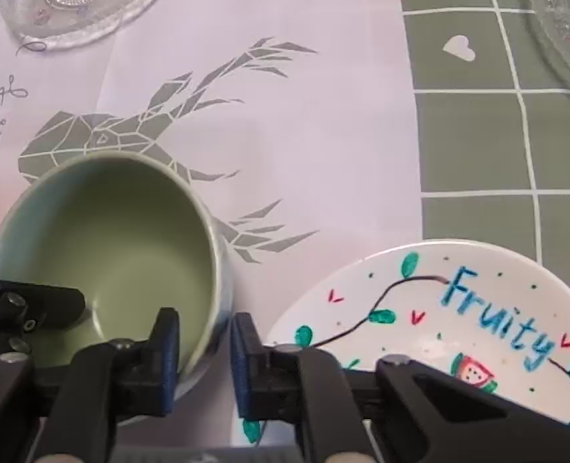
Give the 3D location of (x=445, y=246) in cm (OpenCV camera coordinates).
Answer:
(6.0, 0.6, 17.9)

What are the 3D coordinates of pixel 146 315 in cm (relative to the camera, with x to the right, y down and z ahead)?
(-5.0, 3.1, 17.6)

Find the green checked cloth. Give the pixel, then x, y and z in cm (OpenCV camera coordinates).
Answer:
(512,191), at (9.5, -1.5, 19.1)

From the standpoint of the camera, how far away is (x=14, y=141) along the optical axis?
0.252 meters

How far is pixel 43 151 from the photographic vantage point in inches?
9.60

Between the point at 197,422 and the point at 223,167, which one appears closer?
the point at 197,422

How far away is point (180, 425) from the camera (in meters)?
0.190

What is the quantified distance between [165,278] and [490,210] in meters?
0.130

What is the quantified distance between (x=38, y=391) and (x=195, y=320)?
3.53 inches

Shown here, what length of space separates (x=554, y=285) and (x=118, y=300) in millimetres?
165

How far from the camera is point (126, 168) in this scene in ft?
0.531

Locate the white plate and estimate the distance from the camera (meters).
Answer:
[479,324], 0.175 meters

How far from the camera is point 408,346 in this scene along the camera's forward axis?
18.0 centimetres

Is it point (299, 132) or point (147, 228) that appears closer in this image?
point (147, 228)

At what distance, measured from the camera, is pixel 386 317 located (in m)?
0.183

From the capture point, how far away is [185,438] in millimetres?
188

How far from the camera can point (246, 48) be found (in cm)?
23.5

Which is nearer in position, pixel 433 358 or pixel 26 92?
pixel 433 358

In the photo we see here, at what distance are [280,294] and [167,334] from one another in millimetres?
86
